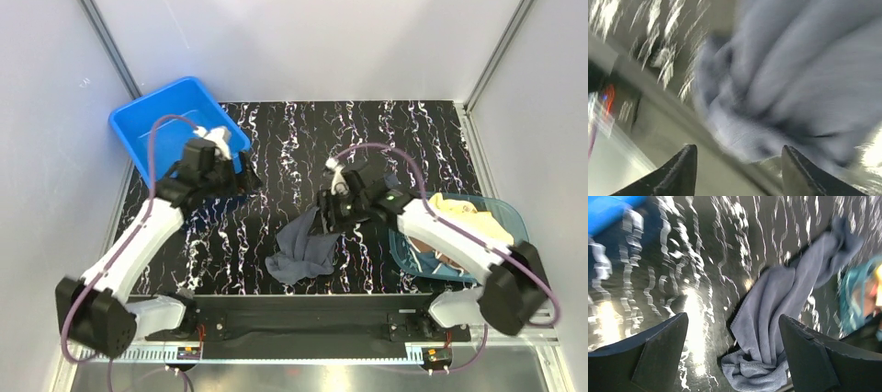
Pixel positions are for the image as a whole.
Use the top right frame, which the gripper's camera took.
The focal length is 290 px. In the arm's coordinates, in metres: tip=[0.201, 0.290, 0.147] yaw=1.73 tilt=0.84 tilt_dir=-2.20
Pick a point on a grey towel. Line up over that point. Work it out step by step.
Grey towel: at (851, 66)
Going straight down, the gripper lands at: (839, 96)
Error right in the picture ≈ 0.008 m
Error up in the picture ≈ 0.027 m
Picture right, in the arm's axes = (cos(yaw), sin(yaw)) = (cos(1.73), sin(1.73)) = (-0.159, 0.987)
Picture up, in the arm's axes = (-sin(yaw), cos(yaw)) = (-0.987, -0.159)
Move = error right * picture right + error up * picture up = 0.008 * (-0.159, 0.987) + 0.027 * (-0.987, -0.159) = (-0.028, 0.004) m
Goal = tip + move = (0.201, 0.290) + (-0.028, 0.004) = (0.173, 0.294) m
Distance to move = sqrt((-0.028)^2 + 0.004^2) = 0.028 m
Lined up to begin with (within 0.02 m)? 0.028 >= 0.02, so no
